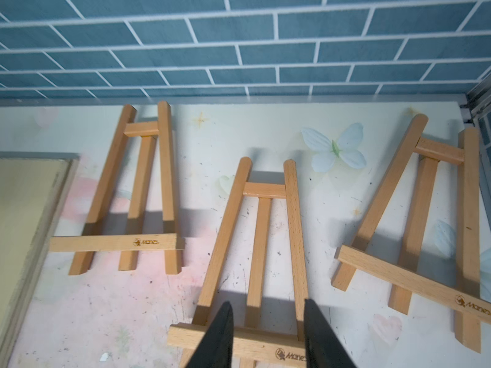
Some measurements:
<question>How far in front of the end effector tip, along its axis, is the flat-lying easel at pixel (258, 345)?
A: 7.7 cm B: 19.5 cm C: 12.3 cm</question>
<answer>A</answer>
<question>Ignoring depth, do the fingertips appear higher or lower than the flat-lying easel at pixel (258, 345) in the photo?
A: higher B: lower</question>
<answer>A</answer>
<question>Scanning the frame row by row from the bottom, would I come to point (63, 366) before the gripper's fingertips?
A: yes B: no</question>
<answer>A</answer>
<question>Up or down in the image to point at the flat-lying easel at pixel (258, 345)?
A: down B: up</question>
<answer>A</answer>
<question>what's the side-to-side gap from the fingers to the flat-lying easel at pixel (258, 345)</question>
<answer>0.6 cm to the left</answer>
